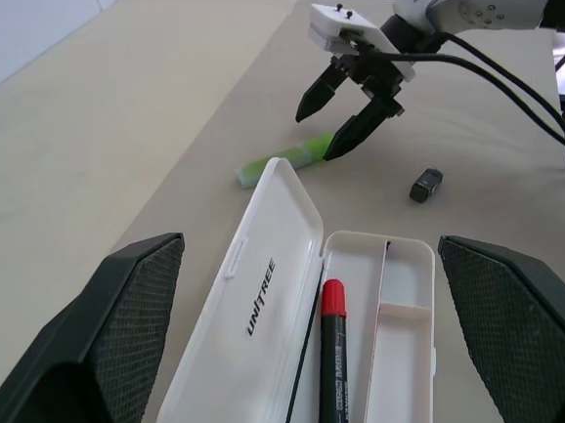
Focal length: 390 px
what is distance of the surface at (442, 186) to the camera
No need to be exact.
14 in
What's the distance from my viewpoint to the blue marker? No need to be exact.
can't see any blue marker
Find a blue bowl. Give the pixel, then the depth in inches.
no blue bowl in this image
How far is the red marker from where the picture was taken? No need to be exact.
10 in
